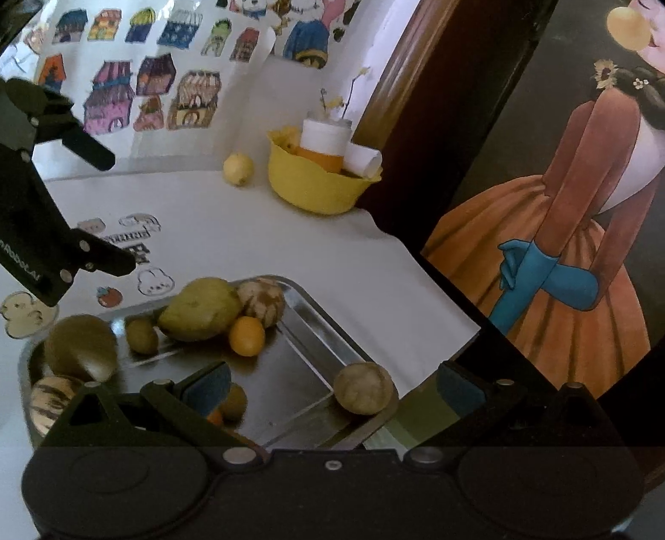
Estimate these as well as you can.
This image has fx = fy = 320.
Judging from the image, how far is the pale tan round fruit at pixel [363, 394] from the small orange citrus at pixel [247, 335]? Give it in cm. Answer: approximately 11.0 centimetres
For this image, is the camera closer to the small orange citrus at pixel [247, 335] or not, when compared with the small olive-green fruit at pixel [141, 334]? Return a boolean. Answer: false
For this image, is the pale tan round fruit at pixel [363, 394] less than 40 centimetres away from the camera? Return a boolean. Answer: true
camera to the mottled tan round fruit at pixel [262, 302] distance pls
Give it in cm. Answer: approximately 28.6 centimetres
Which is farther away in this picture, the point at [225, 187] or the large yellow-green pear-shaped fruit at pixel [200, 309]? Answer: the point at [225, 187]
